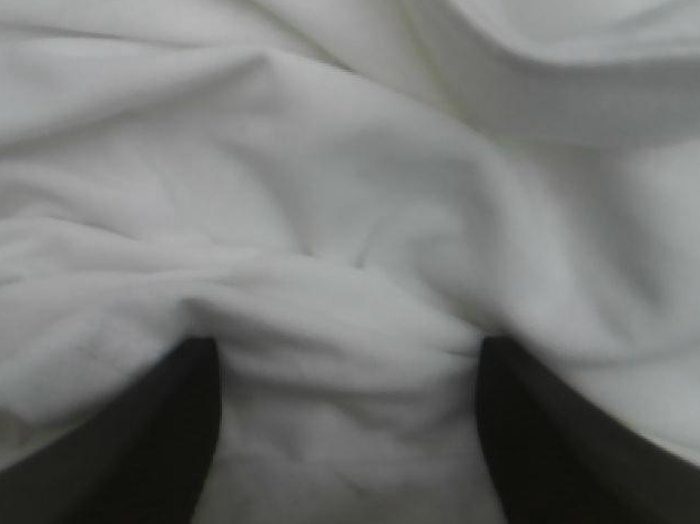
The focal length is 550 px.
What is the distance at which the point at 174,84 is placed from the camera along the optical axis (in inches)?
4.29

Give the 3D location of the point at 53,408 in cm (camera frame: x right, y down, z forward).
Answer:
(-6.0, 2.9, 11.3)

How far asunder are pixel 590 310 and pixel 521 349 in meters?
0.020

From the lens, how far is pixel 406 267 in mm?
120

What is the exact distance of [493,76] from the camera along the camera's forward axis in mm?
107

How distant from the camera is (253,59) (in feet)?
0.353

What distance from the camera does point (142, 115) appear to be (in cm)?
11.2

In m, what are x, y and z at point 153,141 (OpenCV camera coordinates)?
(-0.041, -0.025, 0.113)

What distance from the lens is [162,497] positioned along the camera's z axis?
3.57 inches

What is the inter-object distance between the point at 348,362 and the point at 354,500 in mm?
32

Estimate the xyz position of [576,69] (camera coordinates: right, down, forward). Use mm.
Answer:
(43, -37, 103)

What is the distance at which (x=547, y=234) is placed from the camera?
12.0cm

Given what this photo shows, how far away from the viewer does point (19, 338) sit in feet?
0.366

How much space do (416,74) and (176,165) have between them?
53 mm

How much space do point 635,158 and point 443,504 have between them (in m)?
0.087

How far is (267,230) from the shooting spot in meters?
0.117

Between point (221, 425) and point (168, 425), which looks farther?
point (221, 425)

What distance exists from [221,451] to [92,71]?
0.086 meters

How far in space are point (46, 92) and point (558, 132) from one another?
0.103m
